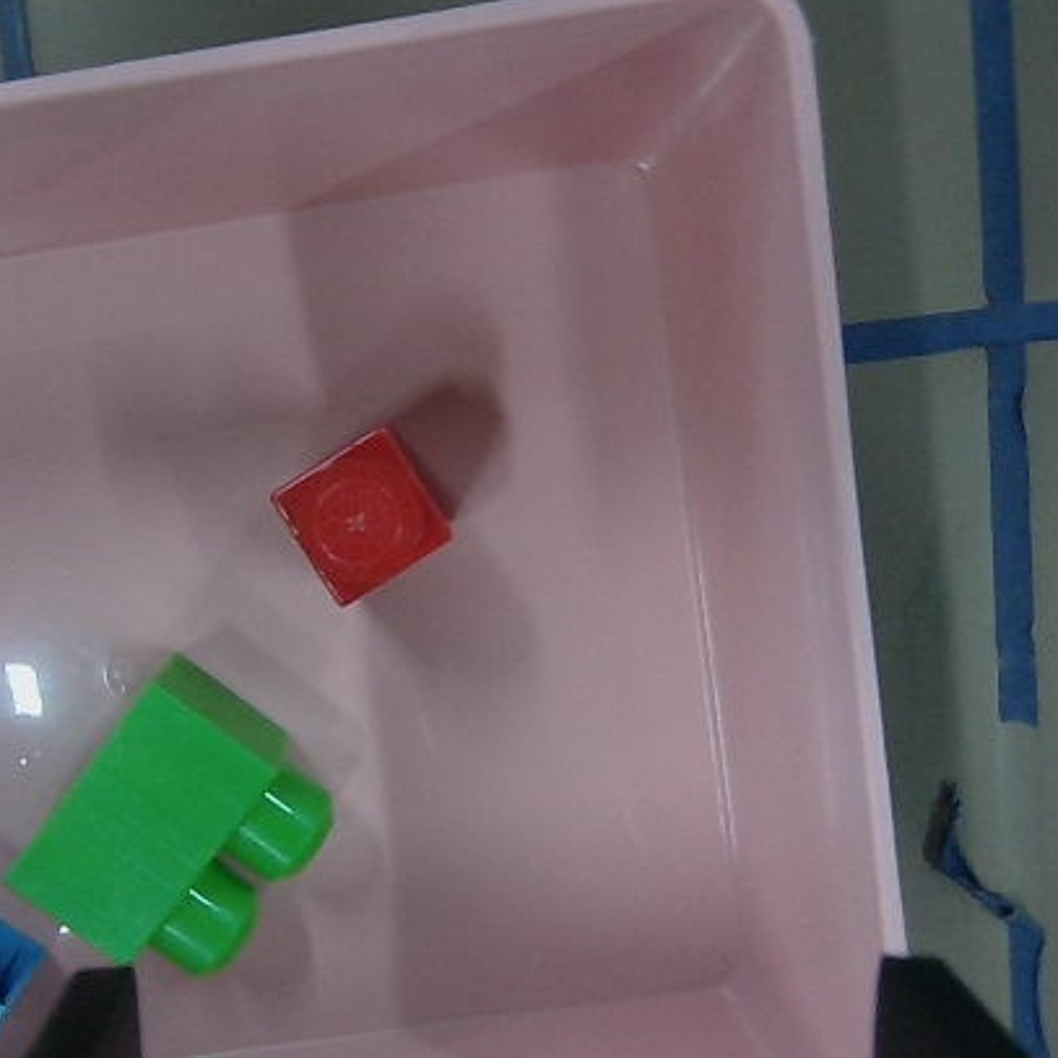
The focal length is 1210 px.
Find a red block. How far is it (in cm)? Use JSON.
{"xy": [362, 513], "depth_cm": 28.3}
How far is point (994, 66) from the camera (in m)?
0.299
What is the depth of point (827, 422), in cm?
21.3
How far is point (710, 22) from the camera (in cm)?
21.2
